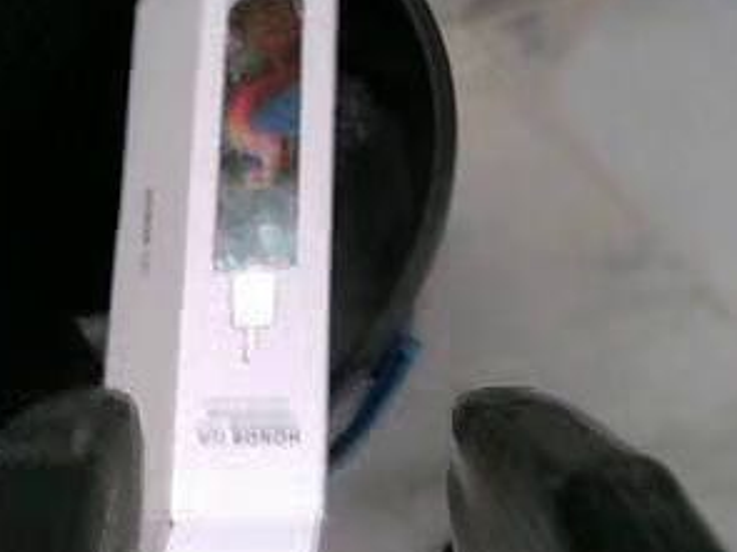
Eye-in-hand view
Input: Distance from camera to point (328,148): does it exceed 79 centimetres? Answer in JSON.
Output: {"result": false}
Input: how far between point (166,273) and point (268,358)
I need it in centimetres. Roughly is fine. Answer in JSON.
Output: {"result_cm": 6}
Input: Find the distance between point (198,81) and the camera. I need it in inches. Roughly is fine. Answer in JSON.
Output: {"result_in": 17}
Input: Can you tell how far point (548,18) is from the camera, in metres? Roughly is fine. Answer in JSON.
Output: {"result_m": 0.76}
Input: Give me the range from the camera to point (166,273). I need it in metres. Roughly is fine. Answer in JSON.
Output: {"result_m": 0.43}
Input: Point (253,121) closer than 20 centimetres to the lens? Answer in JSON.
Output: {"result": false}
